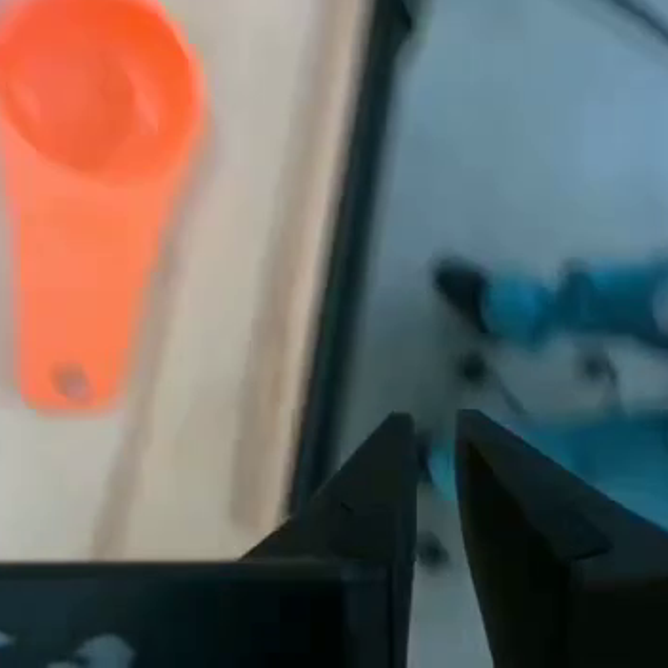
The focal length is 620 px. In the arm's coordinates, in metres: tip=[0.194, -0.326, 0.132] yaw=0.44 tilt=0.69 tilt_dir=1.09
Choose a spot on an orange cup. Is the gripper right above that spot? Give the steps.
Orange cup: at (80, 61)
Spot straight below the gripper: (197, 398)
Error right in the picture ≈ -0.045 m
Error up in the picture ≈ 0.107 m
Picture right, in the arm's axes = (cos(yaw), sin(yaw)) = (cos(0.44), sin(0.44)) = (0.905, 0.426)
Picture up, in the arm's axes = (-sin(yaw), cos(yaw)) = (-0.426, 0.905)
Move = error right × picture right + error up × picture up = -0.045 × (0.905, 0.426) + 0.107 × (-0.426, 0.905) = (-0.086, 0.078) m
New position = tip + move = (0.194, -0.326) + (-0.086, 0.078) = (0.108, -0.248) m
Length of the move = √((-0.086)² + 0.078²) = 0.116 m
Lined up (within 0.02 m)? 0.116 ≥ 0.02, so no
